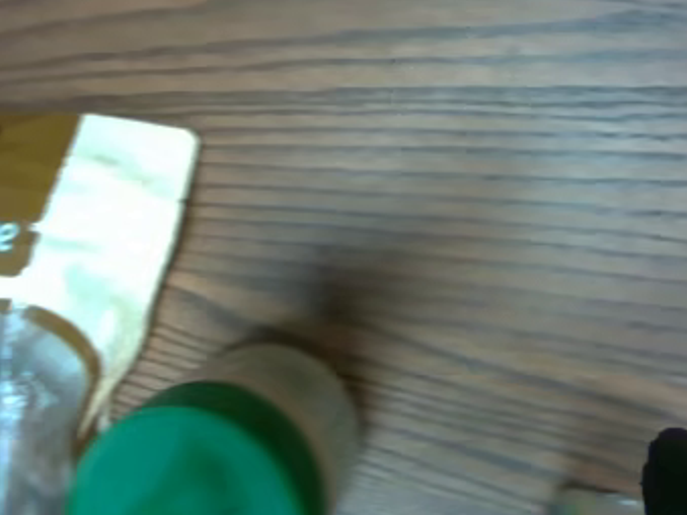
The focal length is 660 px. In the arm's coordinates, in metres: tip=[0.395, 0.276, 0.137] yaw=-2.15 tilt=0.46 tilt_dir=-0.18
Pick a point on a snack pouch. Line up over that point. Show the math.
Snack pouch: pixel (33, 197)
Spot straight below the gripper: (408, 312)
Offset right in the image ≈ -0.129 m
Offset up in the image ≈ 0.040 m
Image right, in the arm's axes = (cos(yaw), sin(yaw)) = (cos(-2.15), sin(-2.15)) = (-0.547, -0.837)
Image up, in the arm's axes = (-sin(yaw), cos(yaw)) = (0.837, -0.547)
Move = offset right · image right + offset up · image up = -0.129 · (-0.547, -0.837) + 0.040 · (0.837, -0.547) = (0.104, 0.086) m
Target = tip + move = (0.395, 0.276) + (0.104, 0.086) = (0.499, 0.362) m
Length of the move = √(0.104² + 0.086²) = 0.135 m
Lined up already (within 0.02 m)? 0.135 ≥ 0.02, so no
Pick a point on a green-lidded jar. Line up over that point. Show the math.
Green-lidded jar: pixel (211, 475)
Spot straight below the gripper: (408, 312)
Offset right in the image ≈ -0.042 m
Offset up in the image ≈ -0.030 m
Image right, in the arm's axes = (cos(yaw), sin(yaw)) = (cos(-2.15), sin(-2.15)) = (-0.547, -0.837)
Image up, in the arm's axes = (-sin(yaw), cos(yaw)) = (0.837, -0.547)
Move = offset right · image right + offset up · image up = -0.042 · (-0.547, -0.837) + (-0.030) · (0.837, -0.547) = (-0.002, 0.052) m
Target = tip + move = (0.395, 0.276) + (-0.002, 0.052) = (0.393, 0.328) m
Length of the move = √((-0.002)² + 0.052²) = 0.052 m
Lined up already (within 0.02 m)? 0.052 ≥ 0.02, so no
